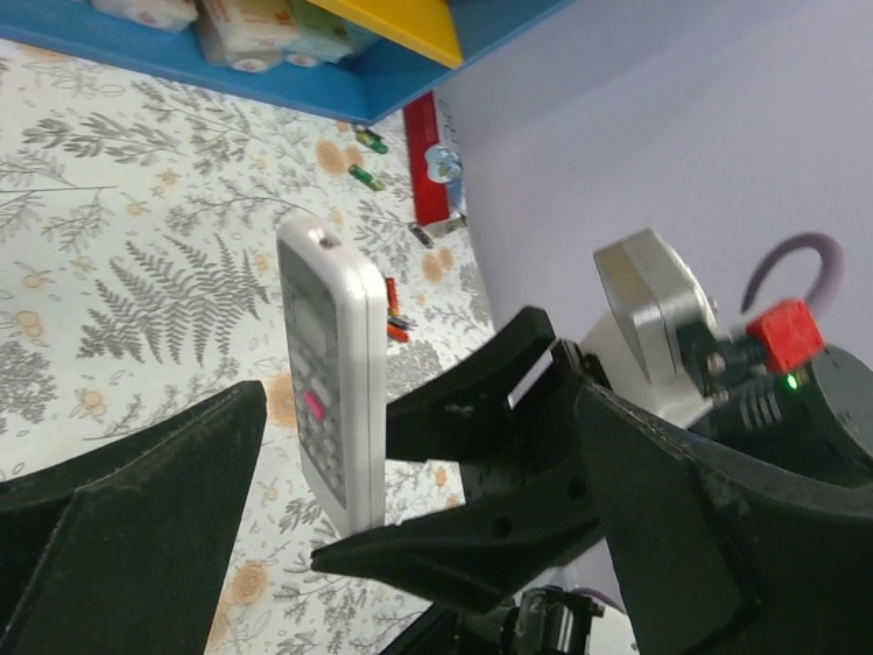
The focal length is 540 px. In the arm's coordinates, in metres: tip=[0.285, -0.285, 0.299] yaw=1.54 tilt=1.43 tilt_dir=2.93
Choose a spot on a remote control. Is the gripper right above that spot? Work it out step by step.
Remote control: at (334, 299)
Spot straight below the gripper: (33, 494)
Error right in the picture ≈ -0.023 m, ignoring height (the point only appears right of the landing spot because of the viewpoint)
Error up in the picture ≈ 0.025 m
Picture right, in the arm's axes = (cos(yaw), sin(yaw)) = (cos(1.54), sin(1.54)) = (0.031, 1.000)
Picture up, in the arm's axes = (-sin(yaw), cos(yaw)) = (-1.000, 0.031)
Move = error right · picture right + error up · picture up = -0.023 · (0.031, 1.000) + 0.025 · (-1.000, 0.031) = (-0.026, -0.022) m
Target = tip + move = (0.285, -0.285) + (-0.026, -0.022) = (0.259, -0.307) m
Length of the move = √((-0.026)² + (-0.022)²) = 0.034 m
Lined up (within 0.02 m)? 0.034 ≥ 0.02, so no
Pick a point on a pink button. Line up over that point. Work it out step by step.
Pink button: at (314, 401)
Spot straight below the gripper: (33, 494)
Error right in the picture ≈ 0.012 m
Error up in the picture ≈ 0.014 m
Picture right, in the arm's axes = (cos(yaw), sin(yaw)) = (cos(1.54), sin(1.54)) = (0.031, 1.000)
Picture up, in the arm's axes = (-sin(yaw), cos(yaw)) = (-1.000, 0.031)
Move = error right · picture right + error up · picture up = 0.012 · (0.031, 1.000) + 0.014 · (-1.000, 0.031) = (-0.014, 0.012) m
Target = tip + move = (0.285, -0.285) + (-0.014, 0.012) = (0.271, -0.273) m
Length of the move = √((-0.014)² + 0.012²) = 0.018 m
Lined up before the move (within 0.02 m)? 0.018 < 0.02, so yes
